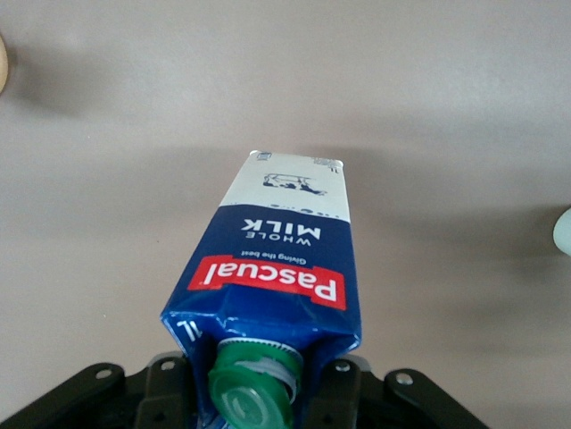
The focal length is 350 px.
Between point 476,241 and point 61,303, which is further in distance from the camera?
point 61,303

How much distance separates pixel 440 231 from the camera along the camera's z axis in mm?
484

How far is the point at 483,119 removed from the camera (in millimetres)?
437

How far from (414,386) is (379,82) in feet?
1.291

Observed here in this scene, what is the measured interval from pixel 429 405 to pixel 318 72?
1.303 ft

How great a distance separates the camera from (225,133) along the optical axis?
44.3 centimetres

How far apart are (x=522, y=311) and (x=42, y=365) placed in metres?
0.765

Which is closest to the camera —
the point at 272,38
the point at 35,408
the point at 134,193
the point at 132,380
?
the point at 35,408

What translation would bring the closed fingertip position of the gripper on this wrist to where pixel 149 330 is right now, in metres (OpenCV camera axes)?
(-0.206, 0.112, 0.373)

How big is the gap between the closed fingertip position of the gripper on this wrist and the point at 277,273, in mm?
54

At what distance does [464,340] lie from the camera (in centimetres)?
54.1

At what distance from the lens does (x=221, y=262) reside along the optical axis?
0.442 ft

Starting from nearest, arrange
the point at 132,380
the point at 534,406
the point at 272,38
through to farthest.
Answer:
the point at 132,380 < the point at 272,38 < the point at 534,406

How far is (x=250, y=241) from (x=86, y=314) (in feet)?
1.640

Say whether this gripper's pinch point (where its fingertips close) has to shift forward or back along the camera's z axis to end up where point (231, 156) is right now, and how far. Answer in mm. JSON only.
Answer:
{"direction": "forward", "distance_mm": 288}

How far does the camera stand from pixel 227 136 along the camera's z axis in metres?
0.444

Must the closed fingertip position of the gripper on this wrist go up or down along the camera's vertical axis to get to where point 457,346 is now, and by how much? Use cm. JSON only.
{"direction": "down", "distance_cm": 14.1}

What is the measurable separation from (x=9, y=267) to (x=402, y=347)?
1.990 feet

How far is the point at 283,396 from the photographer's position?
0.359 feet

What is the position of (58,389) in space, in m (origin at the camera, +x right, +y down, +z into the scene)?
(-0.068, 0.050, 0.101)

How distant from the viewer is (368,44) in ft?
1.346

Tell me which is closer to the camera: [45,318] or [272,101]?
[272,101]

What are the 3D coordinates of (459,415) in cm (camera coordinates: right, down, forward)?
(4.6, 5.3, 9.3)

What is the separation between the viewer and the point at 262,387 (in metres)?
0.107

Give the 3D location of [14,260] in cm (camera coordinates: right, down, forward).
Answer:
(-39.9, 6.1, 50.0)

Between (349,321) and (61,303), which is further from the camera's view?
(61,303)

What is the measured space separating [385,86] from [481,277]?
310 millimetres
